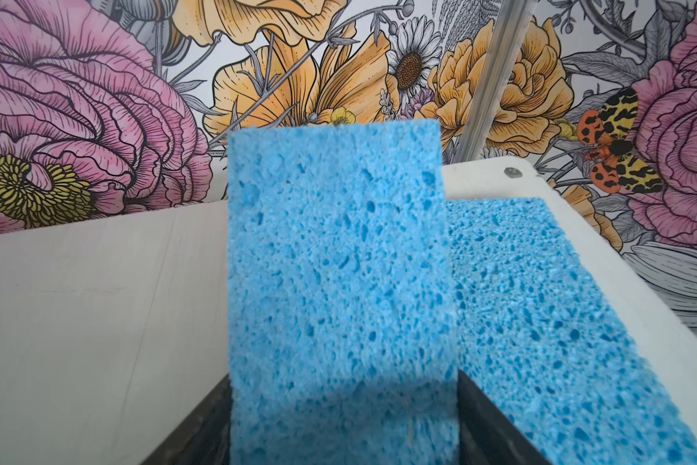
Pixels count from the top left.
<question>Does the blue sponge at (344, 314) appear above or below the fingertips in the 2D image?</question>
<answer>above</answer>
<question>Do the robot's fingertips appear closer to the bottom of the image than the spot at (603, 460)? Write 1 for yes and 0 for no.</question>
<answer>0</answer>
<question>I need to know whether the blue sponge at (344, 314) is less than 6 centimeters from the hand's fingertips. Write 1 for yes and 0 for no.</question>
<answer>1</answer>
